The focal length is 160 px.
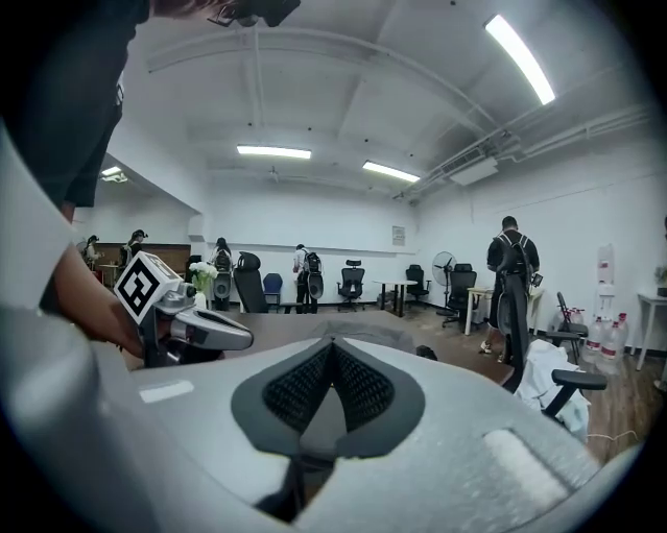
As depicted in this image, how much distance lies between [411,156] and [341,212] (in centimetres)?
194.8

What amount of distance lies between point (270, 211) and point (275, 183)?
2.263ft

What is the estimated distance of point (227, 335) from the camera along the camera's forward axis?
0.16 metres

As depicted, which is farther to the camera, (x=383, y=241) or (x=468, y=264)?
(x=383, y=241)

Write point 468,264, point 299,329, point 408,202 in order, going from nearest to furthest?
point 299,329 → point 468,264 → point 408,202

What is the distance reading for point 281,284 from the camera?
11.076 feet

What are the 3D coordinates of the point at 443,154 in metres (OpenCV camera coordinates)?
(2.163, -2.175, 2.323)

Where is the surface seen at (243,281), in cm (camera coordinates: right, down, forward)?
(-70.9, 12.0, 115.1)

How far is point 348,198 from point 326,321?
363.6 cm

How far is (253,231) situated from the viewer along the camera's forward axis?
10.555 ft

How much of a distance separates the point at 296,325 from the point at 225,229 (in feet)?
11.24

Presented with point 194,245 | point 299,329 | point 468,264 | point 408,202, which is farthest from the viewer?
point 408,202

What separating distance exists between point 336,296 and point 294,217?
2.06 m

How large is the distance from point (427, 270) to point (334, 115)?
152.60 inches

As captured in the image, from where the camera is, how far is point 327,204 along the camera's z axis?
11.616 ft

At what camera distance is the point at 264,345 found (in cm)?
50.1

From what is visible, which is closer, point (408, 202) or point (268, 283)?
point (268, 283)

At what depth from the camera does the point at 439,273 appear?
311.3 cm

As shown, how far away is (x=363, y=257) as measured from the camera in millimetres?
3798

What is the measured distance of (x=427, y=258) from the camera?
145.61 inches

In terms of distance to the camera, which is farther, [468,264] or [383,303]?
[383,303]

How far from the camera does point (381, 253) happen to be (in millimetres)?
3897

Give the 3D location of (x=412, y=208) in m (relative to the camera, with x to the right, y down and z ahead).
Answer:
(2.257, -1.648, 4.050)
